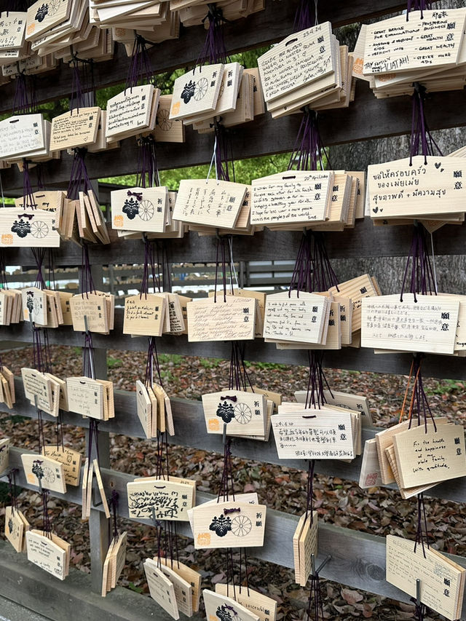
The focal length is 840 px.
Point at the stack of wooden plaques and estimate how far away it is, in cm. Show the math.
Pixel: (307, 199)
Endpoints: (252, 202), (362, 198)
Size in pixels = sqrt((362 - 252)^2 + (202 - 198)^2) = 110 px
Real size ≈ 16.1 cm
Distance = focal length * real size / size in pixels = 840 * 16.1 / 110 = 122.9 cm
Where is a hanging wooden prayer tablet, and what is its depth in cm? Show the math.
Pixel: (410, 323)
Endpoints: (362, 322), (456, 324)
Size in pixels = sqrt((456 - 362)^2 + (324 - 322)^2) = 94 px
Real size ≈ 13.1 cm
Distance = focal length * real size / size in pixels = 840 * 13.1 / 94 = 117.1 cm
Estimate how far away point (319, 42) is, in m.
1.206
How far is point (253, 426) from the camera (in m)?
1.378
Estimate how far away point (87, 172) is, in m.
1.610
